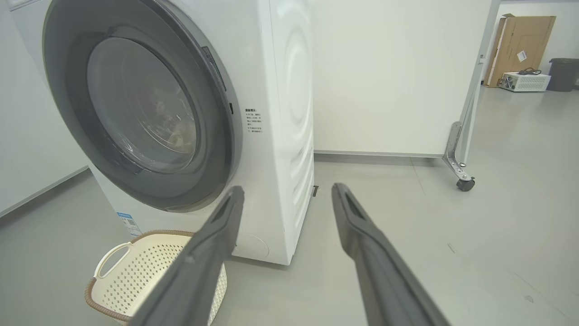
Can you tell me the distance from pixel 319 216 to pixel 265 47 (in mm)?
629

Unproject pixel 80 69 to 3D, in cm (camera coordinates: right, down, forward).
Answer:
(-45.6, -19.9, 47.4)

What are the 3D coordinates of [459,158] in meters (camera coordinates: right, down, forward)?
(0.799, -0.012, 1.035)

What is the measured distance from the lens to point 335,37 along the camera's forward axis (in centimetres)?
90.3

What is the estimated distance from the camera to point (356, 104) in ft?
3.329

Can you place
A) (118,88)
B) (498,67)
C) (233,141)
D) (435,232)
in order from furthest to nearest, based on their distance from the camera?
1. (498,67)
2. (435,232)
3. (118,88)
4. (233,141)

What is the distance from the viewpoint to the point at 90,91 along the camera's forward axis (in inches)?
20.00

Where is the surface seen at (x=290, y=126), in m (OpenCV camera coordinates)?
(0.004, -0.082, 0.531)

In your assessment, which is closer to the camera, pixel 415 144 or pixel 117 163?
pixel 117 163

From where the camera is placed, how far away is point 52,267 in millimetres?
719

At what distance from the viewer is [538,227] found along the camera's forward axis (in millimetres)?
690

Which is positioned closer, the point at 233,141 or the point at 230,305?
the point at 233,141

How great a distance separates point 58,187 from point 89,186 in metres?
0.215

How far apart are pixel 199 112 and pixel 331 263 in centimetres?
54.3

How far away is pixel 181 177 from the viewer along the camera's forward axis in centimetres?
52.2

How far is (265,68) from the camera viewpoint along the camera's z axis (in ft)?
1.231

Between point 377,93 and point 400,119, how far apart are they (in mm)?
164

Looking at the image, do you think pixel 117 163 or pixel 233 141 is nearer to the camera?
pixel 233 141

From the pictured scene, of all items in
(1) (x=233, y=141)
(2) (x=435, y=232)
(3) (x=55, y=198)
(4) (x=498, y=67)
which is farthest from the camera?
(4) (x=498, y=67)

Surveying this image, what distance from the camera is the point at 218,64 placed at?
38.5 centimetres

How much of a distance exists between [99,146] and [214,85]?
394mm

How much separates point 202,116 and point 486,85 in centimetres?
299.0

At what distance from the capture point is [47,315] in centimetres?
57.1
